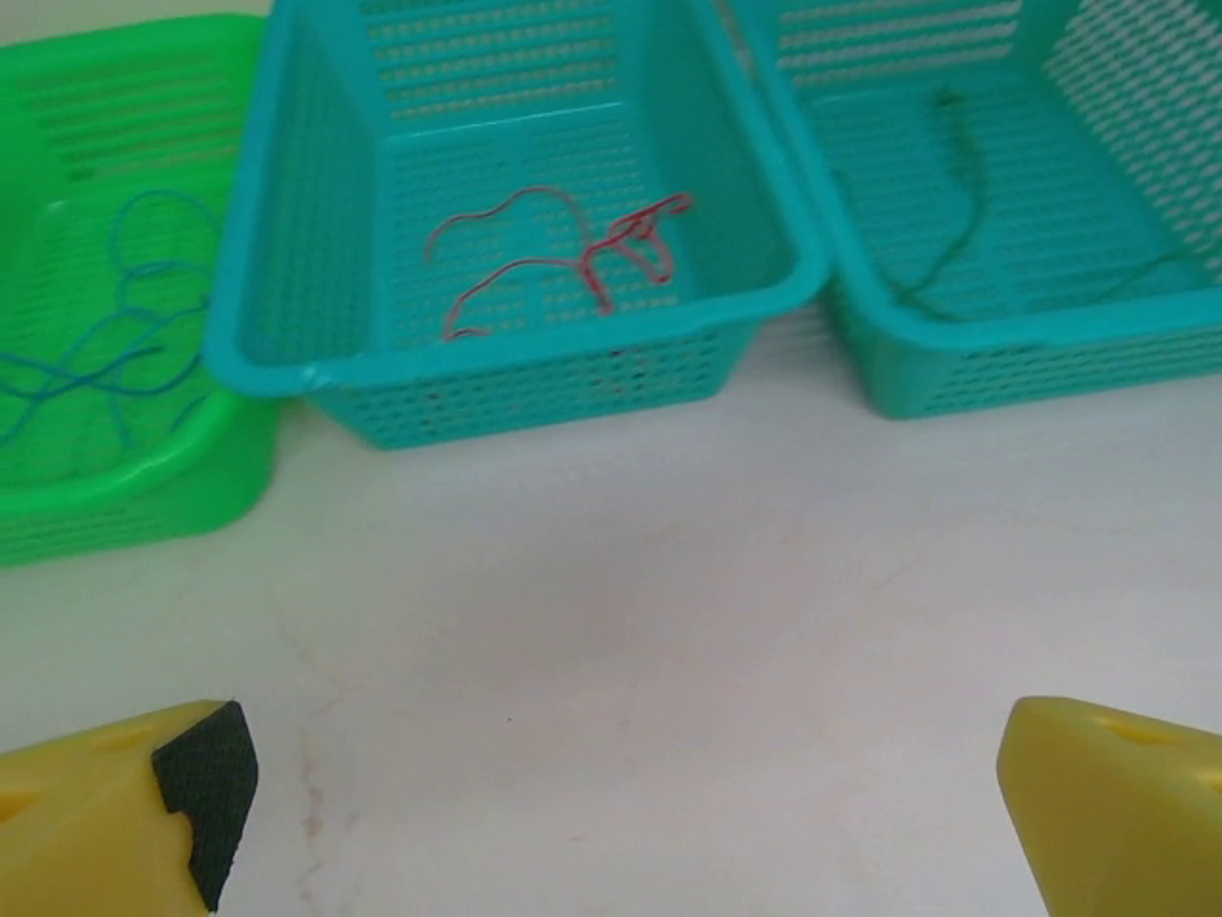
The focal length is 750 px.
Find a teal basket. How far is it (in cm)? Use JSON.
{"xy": [405, 113], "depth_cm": 53.9}
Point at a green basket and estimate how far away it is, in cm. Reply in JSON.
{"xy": [117, 113], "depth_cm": 51.4}
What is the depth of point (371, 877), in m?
0.291
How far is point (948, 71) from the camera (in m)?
0.528
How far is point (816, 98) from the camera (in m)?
0.530
